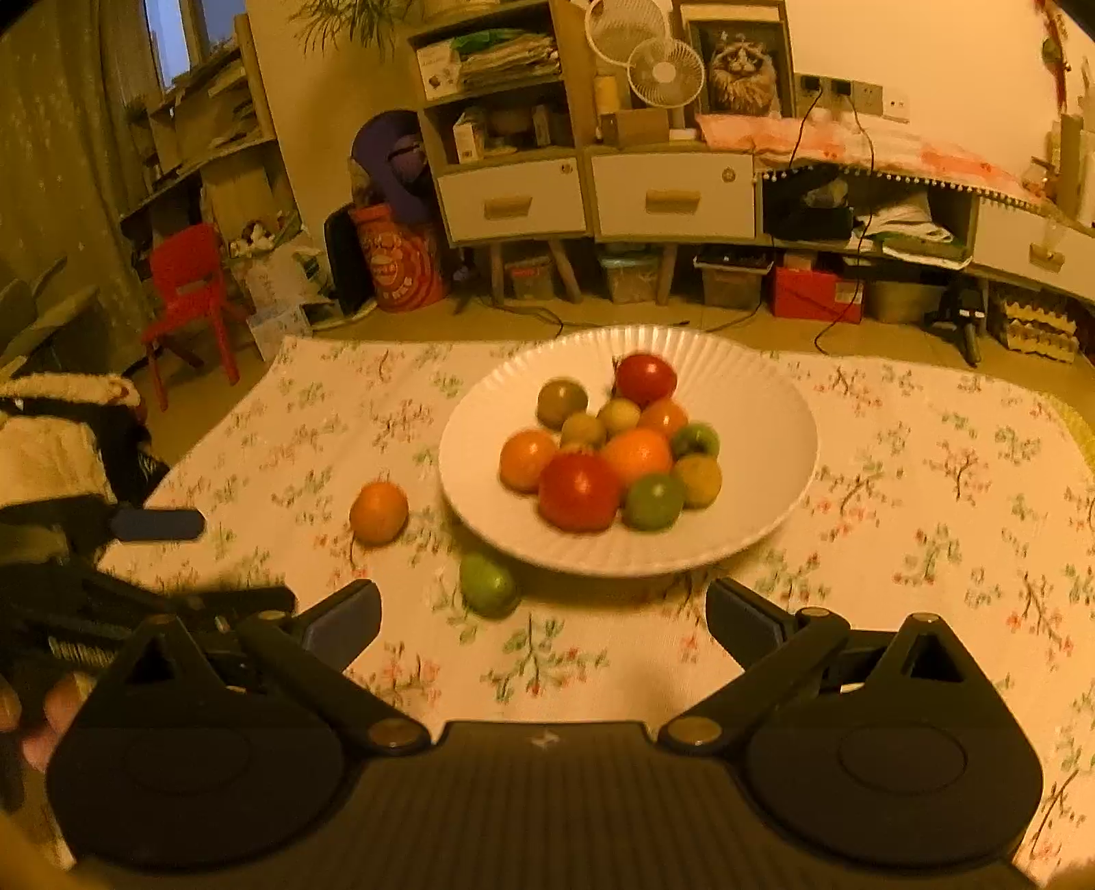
Q1. which is narrower irl: the red tomato at x=580, y=486 or the green fruit at x=655, y=498?
A1. The green fruit

Q2. Which horizontal direction in the frame leads the white ribbed plate at x=727, y=387 to the orange fruit at x=378, y=514?
A2. Left

Q3. Horizontally in the photo, is the path from the green fruit at x=655, y=498 to the orange fruit at x=378, y=514 to the right or to the left?
A3. Left

Q4. The red tomato at x=580, y=486 doesn't move. Which way, right or left, does the orange fruit at x=378, y=514 need to travel in the image to reach it?
A4. Right

